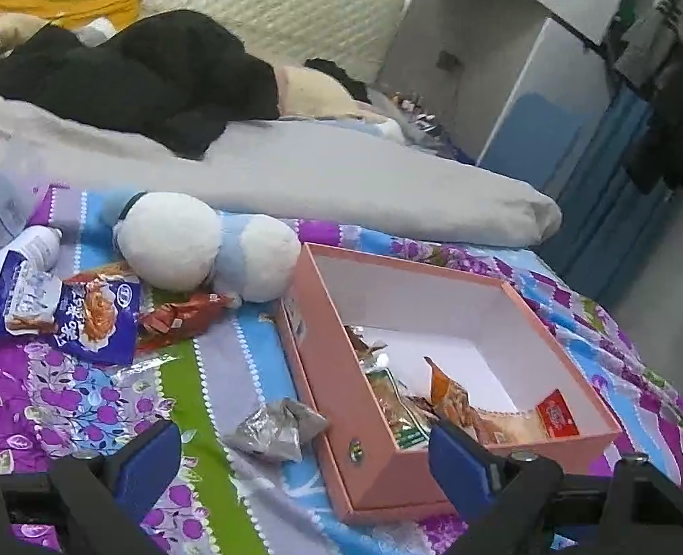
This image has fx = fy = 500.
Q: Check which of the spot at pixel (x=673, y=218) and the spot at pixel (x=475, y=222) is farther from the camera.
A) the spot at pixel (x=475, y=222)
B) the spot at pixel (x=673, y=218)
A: B) the spot at pixel (x=673, y=218)
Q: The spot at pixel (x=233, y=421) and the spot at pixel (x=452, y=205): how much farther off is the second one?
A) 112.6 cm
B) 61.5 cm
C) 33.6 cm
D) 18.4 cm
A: B) 61.5 cm
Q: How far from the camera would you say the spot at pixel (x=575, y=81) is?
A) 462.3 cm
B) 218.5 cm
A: B) 218.5 cm
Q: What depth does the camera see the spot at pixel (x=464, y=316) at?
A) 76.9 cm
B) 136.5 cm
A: A) 76.9 cm
